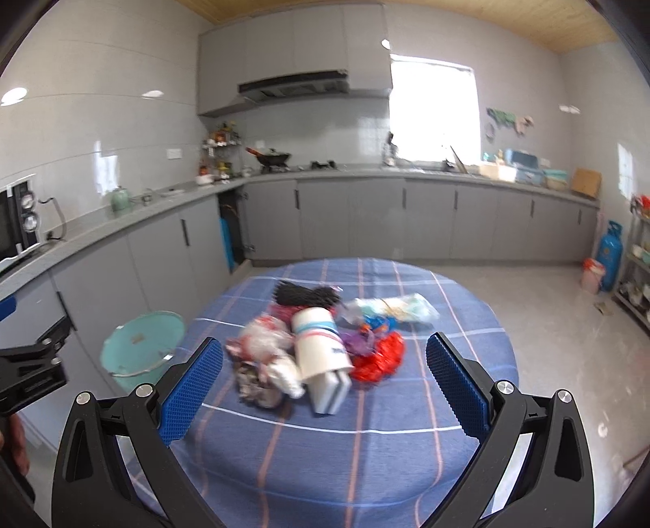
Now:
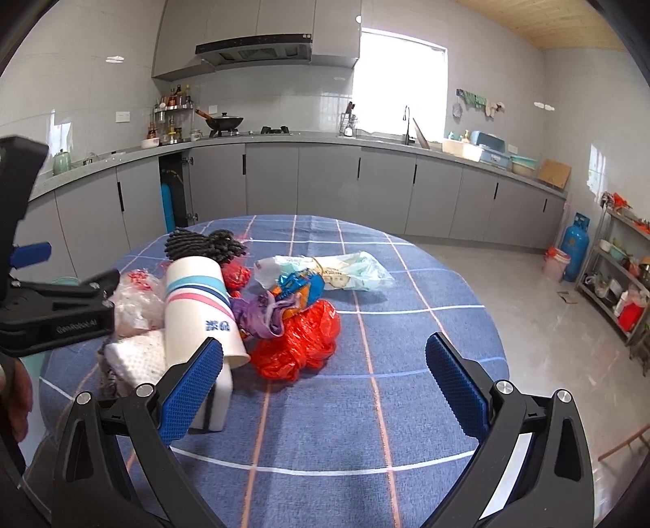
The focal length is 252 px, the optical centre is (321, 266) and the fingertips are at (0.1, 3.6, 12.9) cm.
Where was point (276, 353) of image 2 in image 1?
[367, 365]
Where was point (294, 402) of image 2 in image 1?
[379, 394]
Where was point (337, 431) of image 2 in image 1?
[405, 409]
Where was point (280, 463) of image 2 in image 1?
[374, 427]
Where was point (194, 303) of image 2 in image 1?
[322, 338]
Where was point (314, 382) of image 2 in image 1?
[390, 382]
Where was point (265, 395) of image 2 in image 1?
[360, 392]
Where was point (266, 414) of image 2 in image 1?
[363, 402]
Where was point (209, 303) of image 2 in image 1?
[332, 337]
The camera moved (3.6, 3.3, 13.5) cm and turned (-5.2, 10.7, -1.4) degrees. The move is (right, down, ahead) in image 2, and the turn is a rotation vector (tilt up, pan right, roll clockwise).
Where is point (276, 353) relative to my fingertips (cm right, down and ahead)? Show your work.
Match in image 1: (367, 365)
Lens distortion: too large to triangulate
Depth: about 19.2 cm
Right of the camera: about -3.6 cm
Down from the camera: about 7.0 cm
From the fingertips = (right, down, depth) - fingertips = (-3.6, 7.0, 19.2) - (0.1, 3.6, 12.9) = (-3.7, 3.4, 6.3) cm
Would the fingertips close on that exact spot? no
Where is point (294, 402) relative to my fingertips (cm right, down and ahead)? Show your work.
Match in image 1: (379, 394)
Lens distortion: too large to triangulate
Depth: about 17.7 cm
Right of the camera: about -2.1 cm
Down from the camera: about 10.7 cm
From the fingertips = (right, down, depth) - fingertips = (-2.1, 10.7, 17.7) - (0.1, 3.6, 12.9) = (-2.2, 7.1, 4.8) cm
Would the fingertips close on that exact spot? no
